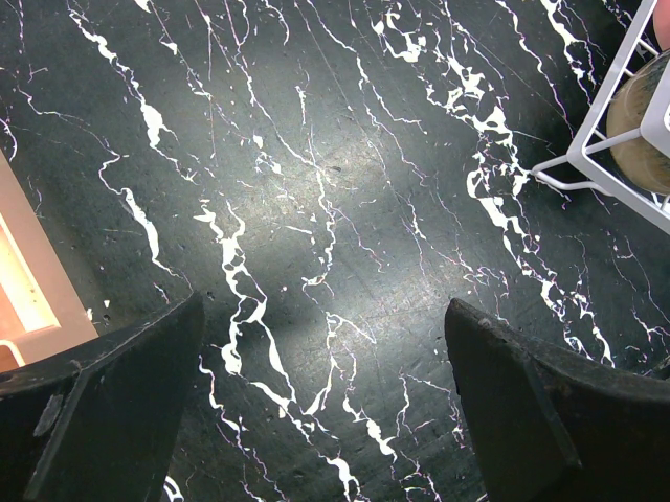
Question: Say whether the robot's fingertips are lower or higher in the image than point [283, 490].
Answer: higher

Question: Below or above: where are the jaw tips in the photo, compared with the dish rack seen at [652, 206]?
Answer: below

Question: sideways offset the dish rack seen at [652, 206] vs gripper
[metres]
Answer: right 0.219 metres

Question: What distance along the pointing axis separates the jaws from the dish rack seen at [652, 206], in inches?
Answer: 4.7 inches

